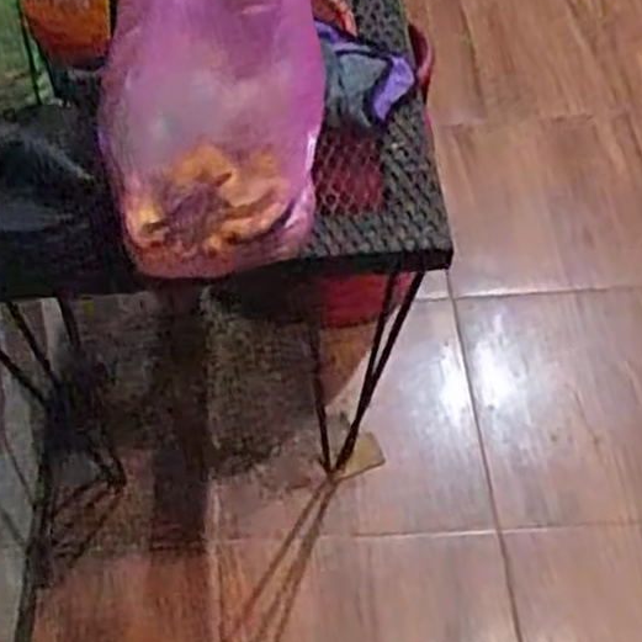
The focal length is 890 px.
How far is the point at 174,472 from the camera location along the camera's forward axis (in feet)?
5.380

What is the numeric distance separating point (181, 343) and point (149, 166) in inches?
32.51

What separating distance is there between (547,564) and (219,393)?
0.667m

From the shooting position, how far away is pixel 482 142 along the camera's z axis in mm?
2084

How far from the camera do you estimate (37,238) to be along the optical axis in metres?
0.975

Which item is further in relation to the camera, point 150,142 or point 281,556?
point 281,556

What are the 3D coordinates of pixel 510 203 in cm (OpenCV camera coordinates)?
(40.8, -25.4, 202.3)

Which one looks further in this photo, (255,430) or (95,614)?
(255,430)

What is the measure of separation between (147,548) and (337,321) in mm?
572

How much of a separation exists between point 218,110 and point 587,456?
109.1cm

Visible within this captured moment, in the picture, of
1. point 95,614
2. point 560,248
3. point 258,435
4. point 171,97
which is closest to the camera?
point 171,97

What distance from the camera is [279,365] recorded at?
174.1cm

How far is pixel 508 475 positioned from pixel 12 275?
1043 millimetres

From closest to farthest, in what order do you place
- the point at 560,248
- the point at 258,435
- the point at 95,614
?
the point at 95,614 < the point at 258,435 < the point at 560,248

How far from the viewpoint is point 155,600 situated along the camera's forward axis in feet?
5.049

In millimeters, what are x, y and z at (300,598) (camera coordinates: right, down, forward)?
(-39, 491, 1561)

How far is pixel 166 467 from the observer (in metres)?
1.636

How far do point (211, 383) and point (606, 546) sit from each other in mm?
770

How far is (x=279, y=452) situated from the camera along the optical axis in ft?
5.510

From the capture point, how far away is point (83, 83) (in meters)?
1.078

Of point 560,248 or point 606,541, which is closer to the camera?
point 606,541

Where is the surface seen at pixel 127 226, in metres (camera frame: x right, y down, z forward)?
(-0.197, -0.096, 0.890)

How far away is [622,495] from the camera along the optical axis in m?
1.661
